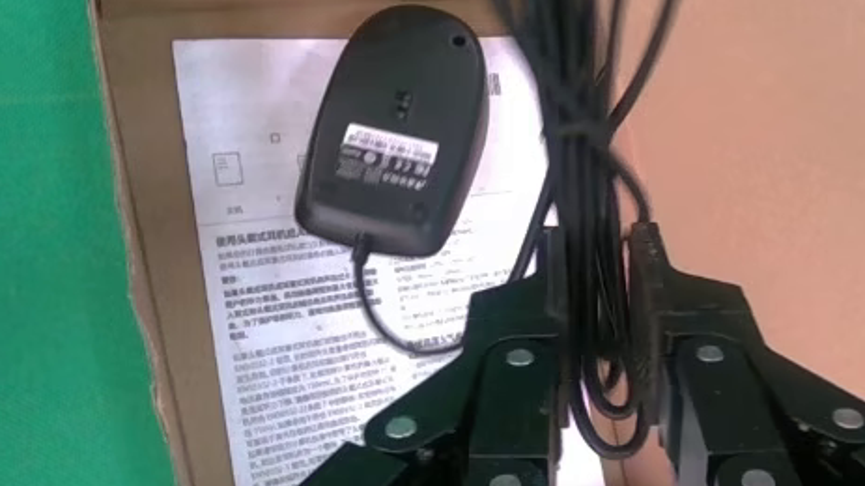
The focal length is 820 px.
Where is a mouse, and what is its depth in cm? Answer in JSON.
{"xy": [393, 152], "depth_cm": 29.0}
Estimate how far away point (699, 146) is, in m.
0.34
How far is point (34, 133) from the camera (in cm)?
26.6
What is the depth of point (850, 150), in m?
0.37
